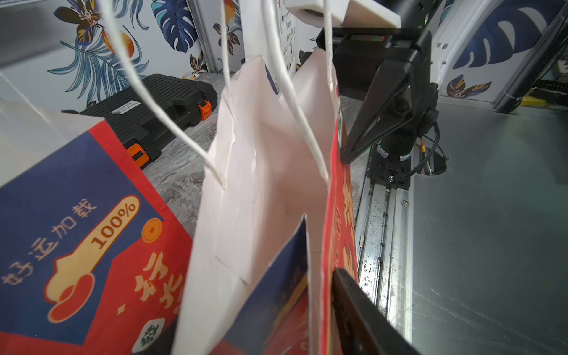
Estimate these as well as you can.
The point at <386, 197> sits 39 centimetres from the camera.
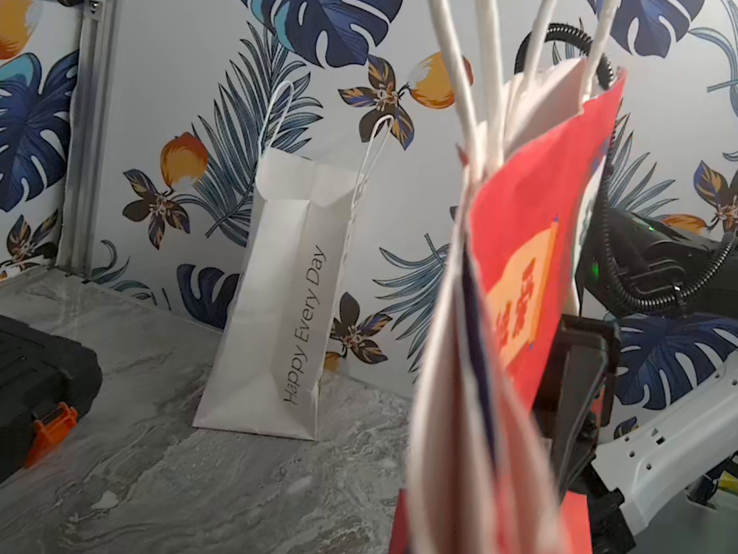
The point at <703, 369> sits 72 centimetres from the camera.
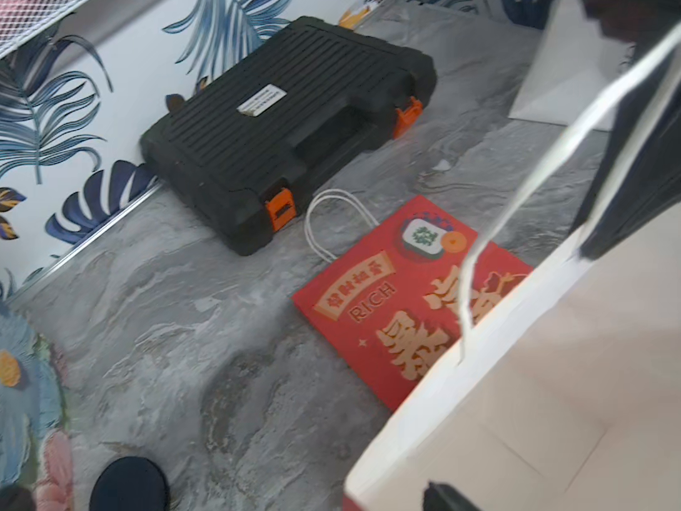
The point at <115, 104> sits 56 centimetres from the camera.
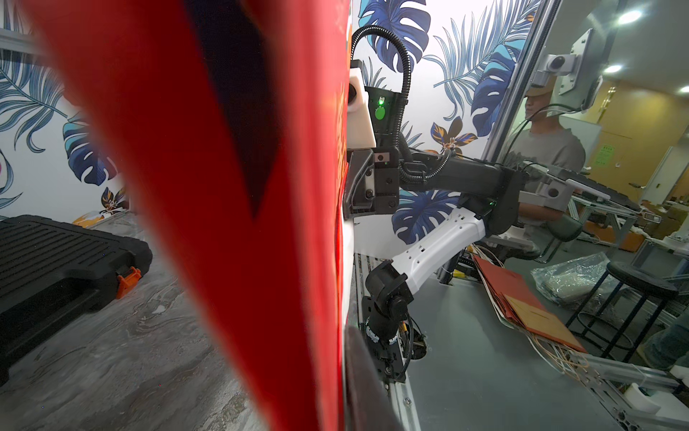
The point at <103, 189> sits 70 centimetres from the camera.
